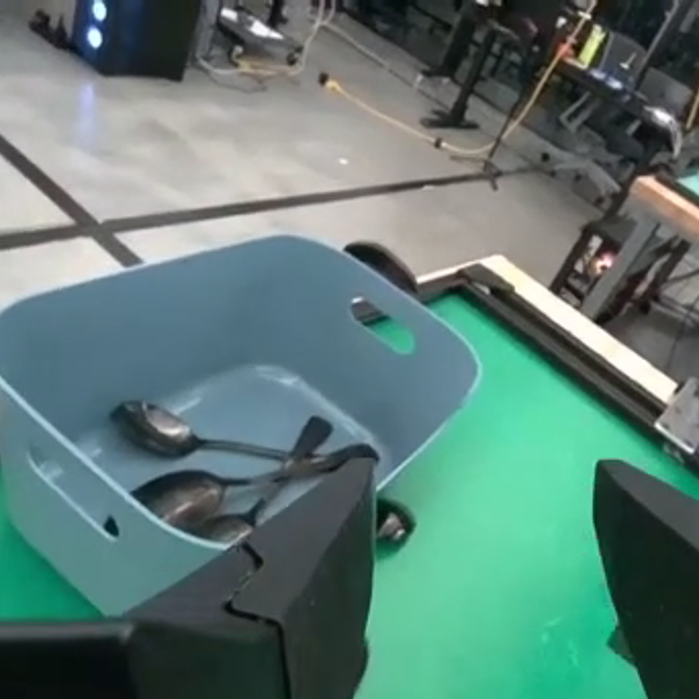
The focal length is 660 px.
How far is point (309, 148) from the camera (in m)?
3.206
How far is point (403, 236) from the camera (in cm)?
289.5
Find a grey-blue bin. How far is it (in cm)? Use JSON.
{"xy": [217, 389], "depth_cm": 49.4}
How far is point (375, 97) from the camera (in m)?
4.300
